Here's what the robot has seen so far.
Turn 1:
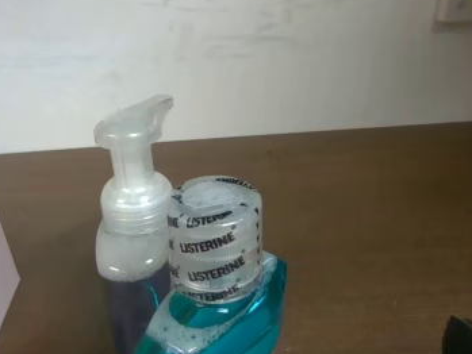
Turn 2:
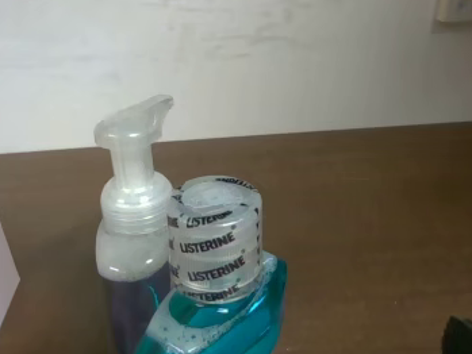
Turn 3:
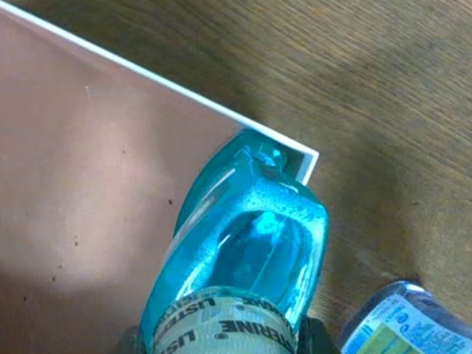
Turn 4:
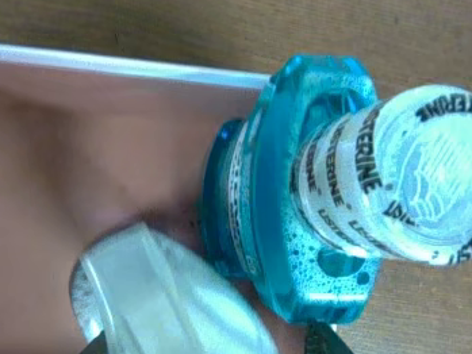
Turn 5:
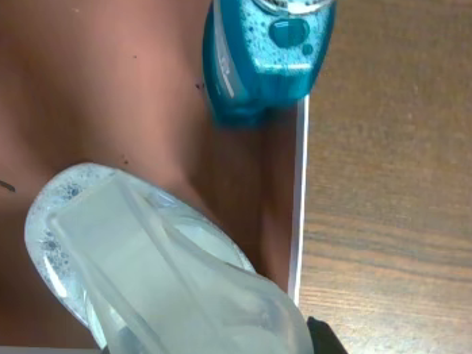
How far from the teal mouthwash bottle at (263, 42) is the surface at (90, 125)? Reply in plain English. About 15.8cm apart.
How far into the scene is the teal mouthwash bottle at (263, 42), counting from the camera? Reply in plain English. Close to 14.2cm.
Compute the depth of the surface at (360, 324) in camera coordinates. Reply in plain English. It's 29.3cm away.
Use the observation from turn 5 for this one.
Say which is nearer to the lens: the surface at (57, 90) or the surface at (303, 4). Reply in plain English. The surface at (303, 4).
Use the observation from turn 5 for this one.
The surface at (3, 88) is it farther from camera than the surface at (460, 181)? nope
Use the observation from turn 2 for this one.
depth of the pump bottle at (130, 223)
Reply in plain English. The depth is 23.3cm.
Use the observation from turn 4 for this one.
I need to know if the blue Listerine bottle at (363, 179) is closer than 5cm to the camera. nope
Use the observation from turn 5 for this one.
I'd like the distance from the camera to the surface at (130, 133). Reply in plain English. 26.9cm, roughly.
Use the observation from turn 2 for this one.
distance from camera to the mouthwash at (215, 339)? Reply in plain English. Close to 14.3cm.
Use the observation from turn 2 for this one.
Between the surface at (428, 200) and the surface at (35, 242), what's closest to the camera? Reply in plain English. The surface at (35, 242), I think.
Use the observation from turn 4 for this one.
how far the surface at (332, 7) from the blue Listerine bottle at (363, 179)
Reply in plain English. It comes to 22.4cm.
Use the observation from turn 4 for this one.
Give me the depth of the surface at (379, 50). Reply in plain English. The surface at (379, 50) sits about 27.6cm away.
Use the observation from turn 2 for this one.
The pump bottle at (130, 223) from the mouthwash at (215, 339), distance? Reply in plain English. approx 10.7cm
